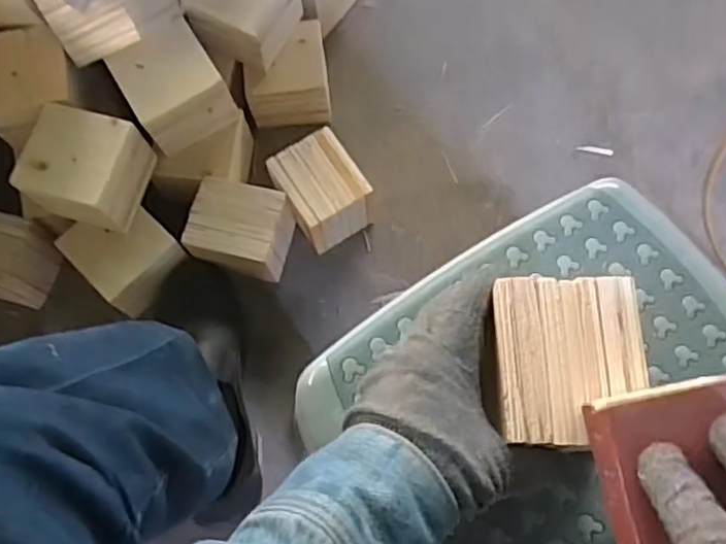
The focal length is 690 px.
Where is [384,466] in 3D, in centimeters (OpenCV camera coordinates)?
(1.1, 9.7, 34.4)

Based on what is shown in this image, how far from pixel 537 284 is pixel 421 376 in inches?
3.40

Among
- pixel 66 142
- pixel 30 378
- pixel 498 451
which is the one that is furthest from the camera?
pixel 66 142

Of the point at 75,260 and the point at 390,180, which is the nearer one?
the point at 75,260

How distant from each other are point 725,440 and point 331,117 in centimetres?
64.6

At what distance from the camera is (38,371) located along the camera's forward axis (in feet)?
1.552

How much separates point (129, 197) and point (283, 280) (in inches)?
7.63

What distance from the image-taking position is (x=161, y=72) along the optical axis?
2.411ft

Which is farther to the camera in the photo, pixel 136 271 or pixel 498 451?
pixel 136 271

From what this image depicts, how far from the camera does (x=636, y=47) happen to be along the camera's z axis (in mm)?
895

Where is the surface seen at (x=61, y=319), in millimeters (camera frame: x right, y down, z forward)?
(-369, 59, 852)

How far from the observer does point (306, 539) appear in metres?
0.308

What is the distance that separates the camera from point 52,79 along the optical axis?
0.788 metres

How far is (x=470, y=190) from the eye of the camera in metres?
0.835

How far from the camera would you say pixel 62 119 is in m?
0.713

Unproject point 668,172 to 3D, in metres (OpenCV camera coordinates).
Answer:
(0.378, -0.123, 0.839)

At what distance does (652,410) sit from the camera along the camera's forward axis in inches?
13.20

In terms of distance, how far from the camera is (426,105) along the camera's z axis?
2.872 feet

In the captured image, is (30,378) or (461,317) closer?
(461,317)

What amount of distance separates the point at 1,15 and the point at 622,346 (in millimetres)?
729

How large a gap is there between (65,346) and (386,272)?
386 mm

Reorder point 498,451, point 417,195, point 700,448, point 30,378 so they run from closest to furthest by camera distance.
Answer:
1. point 700,448
2. point 498,451
3. point 30,378
4. point 417,195

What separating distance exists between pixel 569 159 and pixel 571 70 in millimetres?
127
